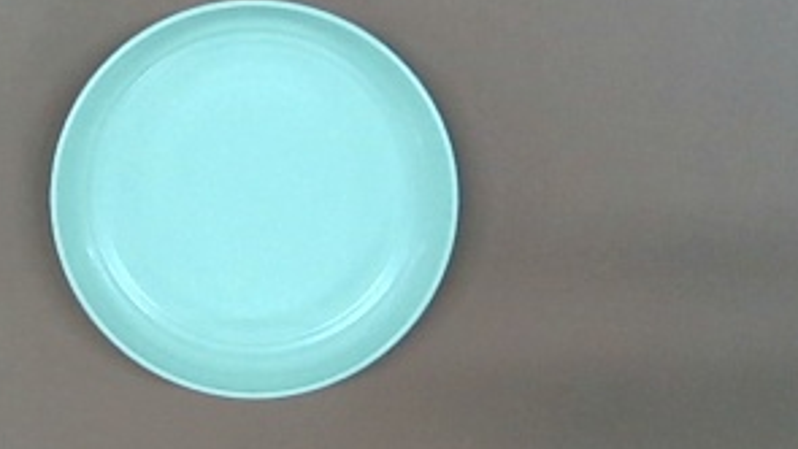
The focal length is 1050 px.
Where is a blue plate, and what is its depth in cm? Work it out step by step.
Location: (255, 174)
Edge pixels: (52, 198), (455, 198)
Span in the image = 455 - 52 = 403 px
Real span: about 19.6 cm
Distance from the camera = focal length * real span / span in the image = 1050 * 19.6 / 403 = 51.1 cm
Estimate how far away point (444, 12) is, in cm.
51.4
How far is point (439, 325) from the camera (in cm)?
54.6
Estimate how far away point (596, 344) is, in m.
0.548
